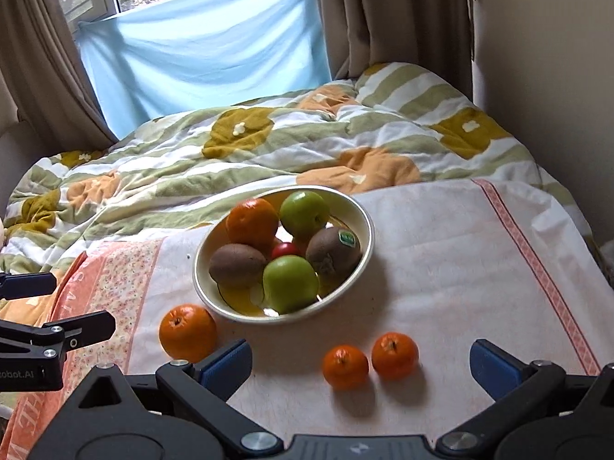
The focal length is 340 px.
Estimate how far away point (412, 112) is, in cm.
102.0
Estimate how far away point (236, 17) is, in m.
1.150
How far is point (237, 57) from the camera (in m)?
1.284
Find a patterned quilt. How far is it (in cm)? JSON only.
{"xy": [395, 125], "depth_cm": 87.3}
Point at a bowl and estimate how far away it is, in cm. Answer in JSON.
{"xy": [347, 212], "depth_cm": 39.7}
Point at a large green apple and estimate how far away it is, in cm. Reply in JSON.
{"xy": [290, 282], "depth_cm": 29.6}
